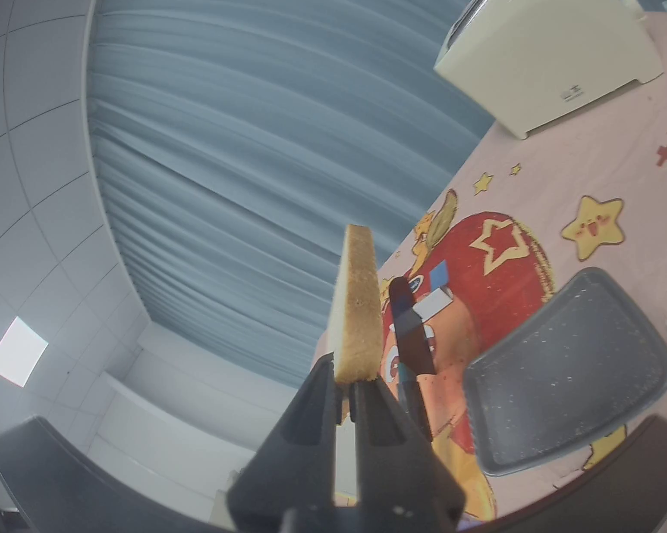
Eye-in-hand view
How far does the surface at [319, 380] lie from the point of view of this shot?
Approximately 0.076 m.
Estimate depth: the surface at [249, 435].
Approximately 2.688 m.
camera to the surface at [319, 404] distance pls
Approximately 0.067 m.
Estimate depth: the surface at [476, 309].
Approximately 0.220 m.
